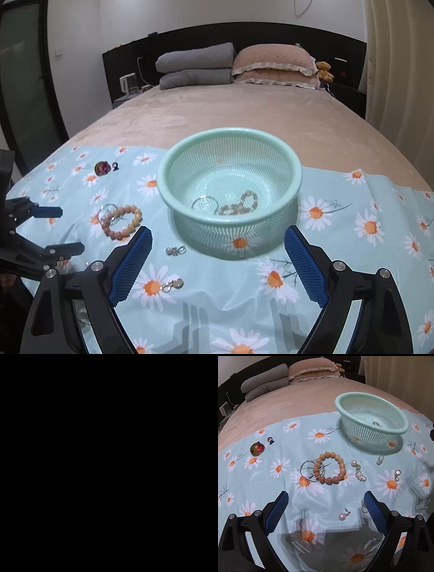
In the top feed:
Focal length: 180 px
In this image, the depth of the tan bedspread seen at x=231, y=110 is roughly 0.68m.
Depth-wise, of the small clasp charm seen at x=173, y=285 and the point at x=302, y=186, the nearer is the small clasp charm seen at x=173, y=285.
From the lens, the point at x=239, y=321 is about 0.15m away.
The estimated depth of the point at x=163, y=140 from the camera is 0.50m.
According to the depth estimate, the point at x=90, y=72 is 1.56m from the camera.
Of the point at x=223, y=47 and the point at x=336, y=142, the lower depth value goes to the point at x=336, y=142.
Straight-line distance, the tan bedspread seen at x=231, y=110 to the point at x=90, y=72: 2.06m.
